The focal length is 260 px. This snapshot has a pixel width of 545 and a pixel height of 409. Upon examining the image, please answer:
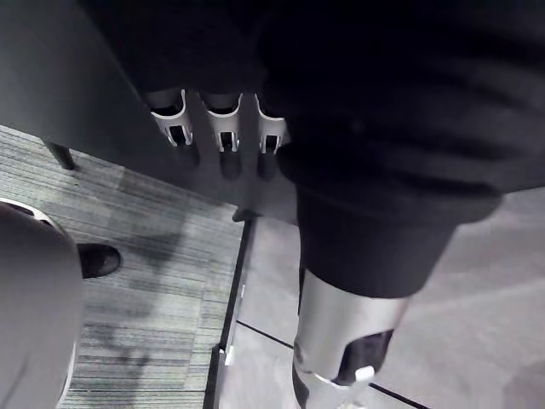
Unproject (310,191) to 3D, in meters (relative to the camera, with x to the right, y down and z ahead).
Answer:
(0.007, -0.005, 0.060)

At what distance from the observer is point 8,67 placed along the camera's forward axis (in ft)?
0.502

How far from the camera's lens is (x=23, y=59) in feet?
0.475

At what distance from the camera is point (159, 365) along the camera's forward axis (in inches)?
22.74

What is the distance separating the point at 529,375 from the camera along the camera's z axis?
19.7 cm

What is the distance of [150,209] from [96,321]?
252 millimetres

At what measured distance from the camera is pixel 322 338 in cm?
13.0

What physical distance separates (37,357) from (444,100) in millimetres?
205

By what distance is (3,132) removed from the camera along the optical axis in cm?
47.4

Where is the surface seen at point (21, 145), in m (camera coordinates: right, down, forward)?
(-0.492, -0.127, 0.485)

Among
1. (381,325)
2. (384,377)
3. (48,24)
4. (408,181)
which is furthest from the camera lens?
(384,377)

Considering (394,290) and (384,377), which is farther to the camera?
(384,377)

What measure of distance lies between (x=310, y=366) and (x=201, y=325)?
55.2 centimetres

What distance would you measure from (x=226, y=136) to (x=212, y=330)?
0.614m

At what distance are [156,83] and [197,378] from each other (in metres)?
0.707

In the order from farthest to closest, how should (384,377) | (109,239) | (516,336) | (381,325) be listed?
(109,239) → (384,377) → (516,336) → (381,325)

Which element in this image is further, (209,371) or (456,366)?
(209,371)

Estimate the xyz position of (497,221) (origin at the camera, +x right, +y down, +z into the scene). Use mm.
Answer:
(206, 9, 244)

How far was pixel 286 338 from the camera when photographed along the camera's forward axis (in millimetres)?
474

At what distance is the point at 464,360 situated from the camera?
0.236 metres

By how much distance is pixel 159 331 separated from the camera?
58.2 centimetres

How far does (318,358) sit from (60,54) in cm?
21.7

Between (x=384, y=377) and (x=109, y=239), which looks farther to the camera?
(x=109, y=239)
